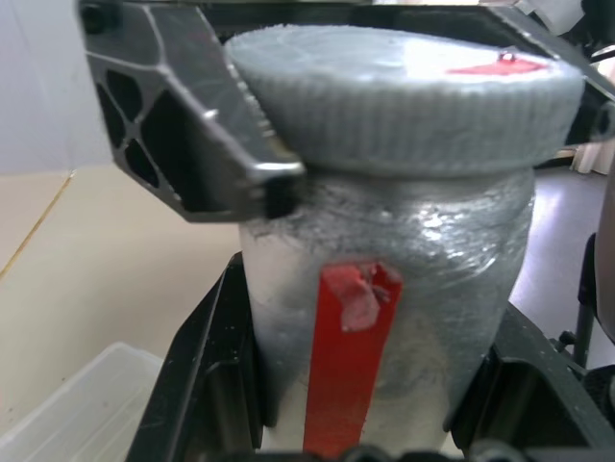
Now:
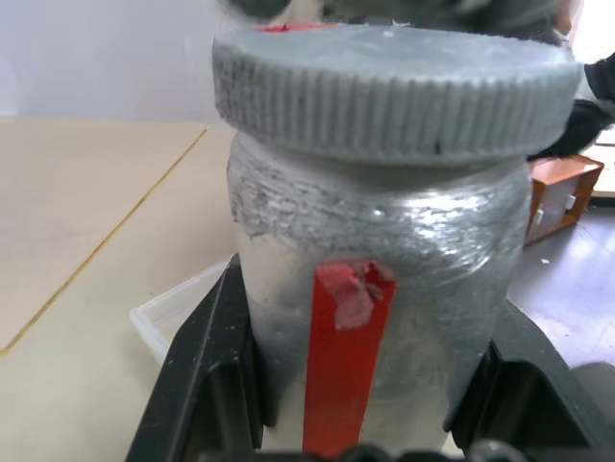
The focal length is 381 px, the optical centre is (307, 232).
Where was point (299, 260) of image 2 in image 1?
moved
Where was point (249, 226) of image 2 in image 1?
moved
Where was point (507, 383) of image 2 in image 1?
on the gripper
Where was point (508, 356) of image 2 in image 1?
on the gripper
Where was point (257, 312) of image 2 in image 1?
on the gripper
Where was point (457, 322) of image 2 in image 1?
on the gripper
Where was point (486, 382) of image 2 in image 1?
on the gripper
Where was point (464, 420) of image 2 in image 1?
on the gripper
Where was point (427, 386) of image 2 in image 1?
on the gripper
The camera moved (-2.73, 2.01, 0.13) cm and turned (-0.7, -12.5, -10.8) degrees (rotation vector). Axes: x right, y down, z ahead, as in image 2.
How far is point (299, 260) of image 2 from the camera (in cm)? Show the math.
Same point in image 1: it moved, so can't triangulate
Depth ≈ 5.4 cm
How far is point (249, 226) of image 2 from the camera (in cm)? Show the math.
Same point in image 1: it moved, so can't triangulate
Depth ≈ 5.7 cm
